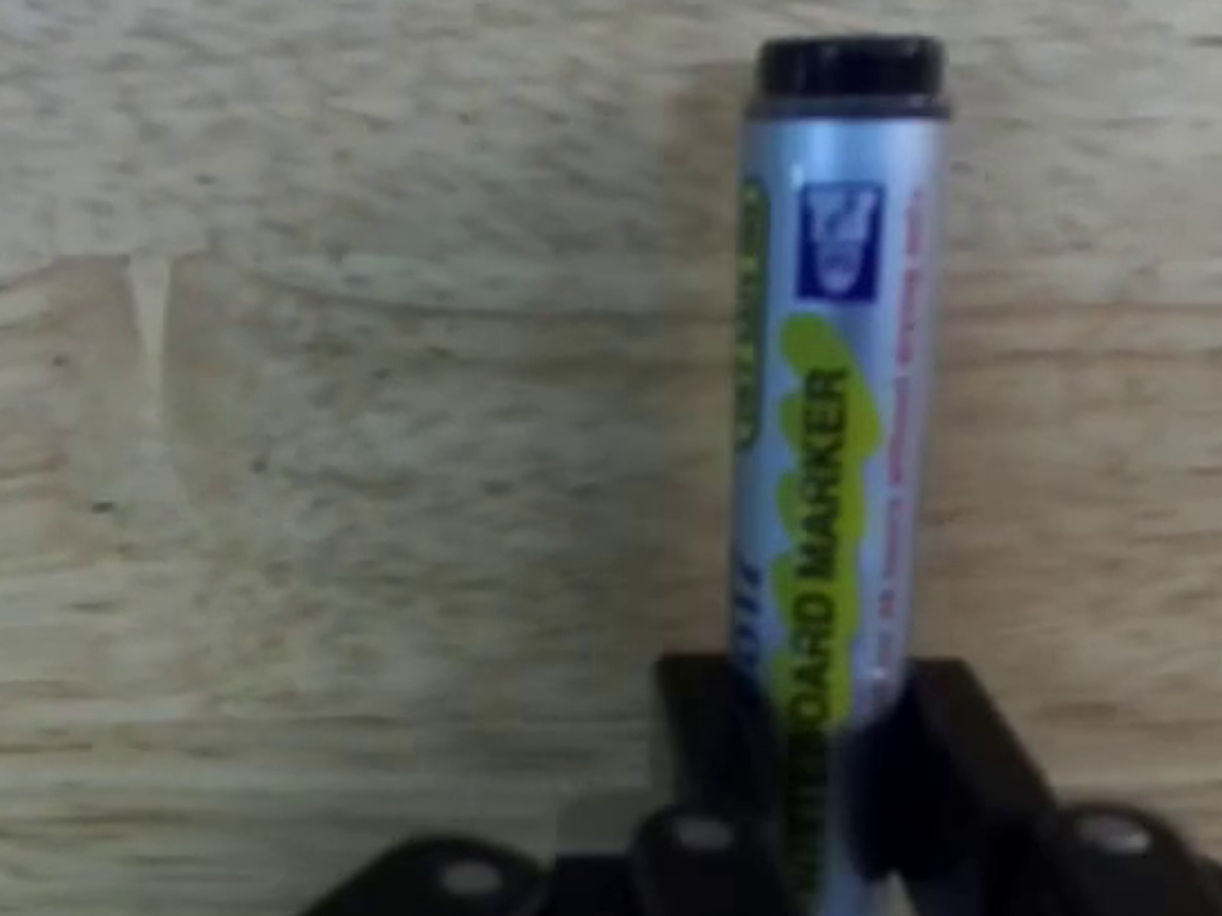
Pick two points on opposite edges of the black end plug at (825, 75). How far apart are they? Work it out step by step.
True size ≈ 1.6 cm
Edge pixels: (756, 75), (943, 75)
Apparent size = 943 - 756 = 187 px
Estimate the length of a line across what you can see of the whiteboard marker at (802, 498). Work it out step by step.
True size ≈ 1.7 cm
Edge pixels: (732, 495), (915, 505)
Apparent size = sqrt((915 - 732)^2 + (505 - 495)^2) = 183 px
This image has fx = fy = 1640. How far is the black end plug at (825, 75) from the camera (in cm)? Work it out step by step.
Depth = focal length * true size / apparent size = 1640 * 1.6 / 187 = 14.0 cm
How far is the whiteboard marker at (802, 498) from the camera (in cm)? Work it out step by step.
Depth = focal length * true size / apparent size = 1640 * 1.7 / 183 = 15.2 cm
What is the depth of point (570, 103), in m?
0.164
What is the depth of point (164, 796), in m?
0.186
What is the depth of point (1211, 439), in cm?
17.4
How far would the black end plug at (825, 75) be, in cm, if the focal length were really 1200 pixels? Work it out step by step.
Depth = focal length * true size / apparent size = 1200 * 1.6 / 187 = 10.3 cm
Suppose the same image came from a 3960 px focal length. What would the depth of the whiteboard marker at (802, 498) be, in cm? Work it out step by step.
Depth = focal length * true size / apparent size = 3960 * 1.7 / 183 = 36.8 cm
